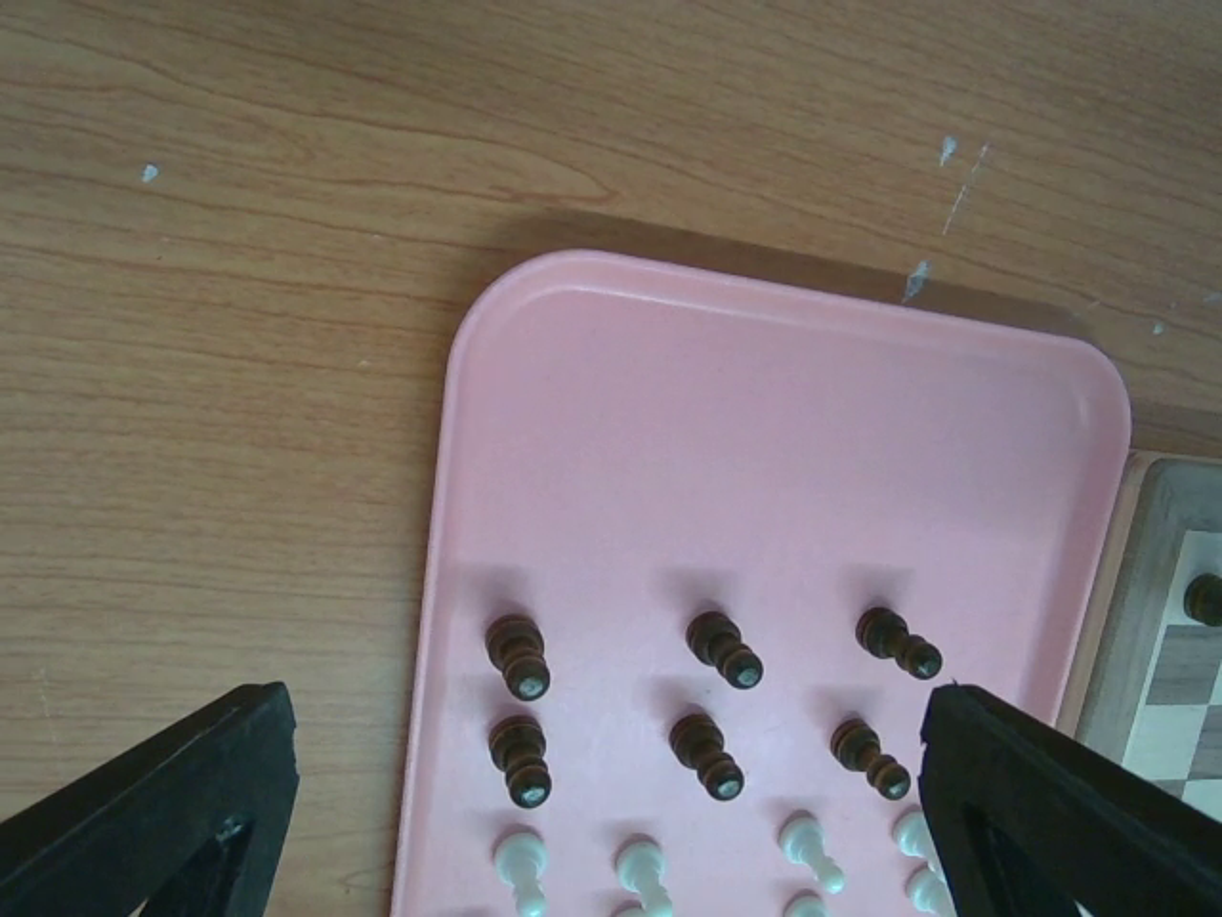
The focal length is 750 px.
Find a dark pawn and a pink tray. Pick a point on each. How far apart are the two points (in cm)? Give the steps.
Dark pawn: pixel (854, 744), depth ≈ 24.3 cm
Pink tray: pixel (673, 438), depth ≈ 21.2 cm
Difference in the image plane ≈ 11.7 cm
Depth difference = 24.3 - 21.2 = 3.1 cm
Straight-line distance = √(difference in the image plane² + depth difference²) = √(11.7² + 3.1²) = 12.1 cm
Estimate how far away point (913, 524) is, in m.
0.240
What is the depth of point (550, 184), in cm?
19.2
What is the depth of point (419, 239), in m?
0.186
